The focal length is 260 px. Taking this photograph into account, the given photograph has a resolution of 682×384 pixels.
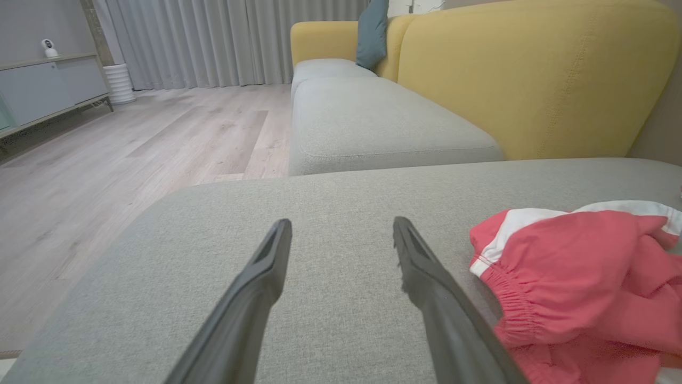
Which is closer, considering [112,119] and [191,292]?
[191,292]

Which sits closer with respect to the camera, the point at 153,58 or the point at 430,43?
the point at 430,43

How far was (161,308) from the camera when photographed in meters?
0.234

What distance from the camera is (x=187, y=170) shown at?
51.89 inches

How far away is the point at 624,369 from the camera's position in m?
0.157

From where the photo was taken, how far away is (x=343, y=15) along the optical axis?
3.177m

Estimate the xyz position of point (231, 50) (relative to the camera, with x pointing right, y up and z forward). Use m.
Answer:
(-1.368, 1.905, 3.195)

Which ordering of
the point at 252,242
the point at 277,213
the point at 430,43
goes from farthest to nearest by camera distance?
the point at 430,43
the point at 277,213
the point at 252,242

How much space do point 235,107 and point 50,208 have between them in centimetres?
168.3

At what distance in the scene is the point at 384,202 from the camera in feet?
1.179

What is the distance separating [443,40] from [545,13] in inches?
18.38

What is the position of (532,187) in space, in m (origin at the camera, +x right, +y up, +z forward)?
(0.288, 0.024, 0.385)

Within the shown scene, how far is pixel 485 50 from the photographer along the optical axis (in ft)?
2.545

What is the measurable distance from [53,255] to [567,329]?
4.215 feet

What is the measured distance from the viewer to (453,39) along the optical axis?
94.3 centimetres

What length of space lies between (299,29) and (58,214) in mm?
2361

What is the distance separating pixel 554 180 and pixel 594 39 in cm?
36.5

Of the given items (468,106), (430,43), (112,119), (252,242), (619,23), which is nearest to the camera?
(252,242)

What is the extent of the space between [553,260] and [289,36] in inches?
148.90

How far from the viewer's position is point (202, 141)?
65.36 inches

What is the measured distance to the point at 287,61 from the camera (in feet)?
11.008

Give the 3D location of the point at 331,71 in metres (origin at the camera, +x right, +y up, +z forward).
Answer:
(-0.062, 0.873, 1.708)

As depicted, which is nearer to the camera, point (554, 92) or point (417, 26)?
point (554, 92)
